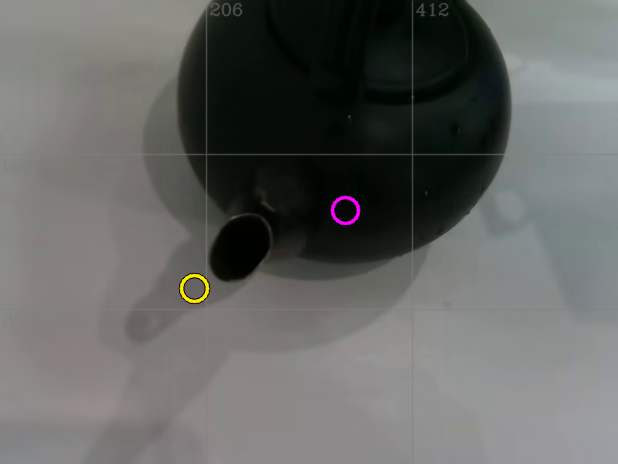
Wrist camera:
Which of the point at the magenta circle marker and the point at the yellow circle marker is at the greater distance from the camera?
point at the yellow circle marker

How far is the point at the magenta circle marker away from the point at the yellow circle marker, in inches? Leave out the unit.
3.5

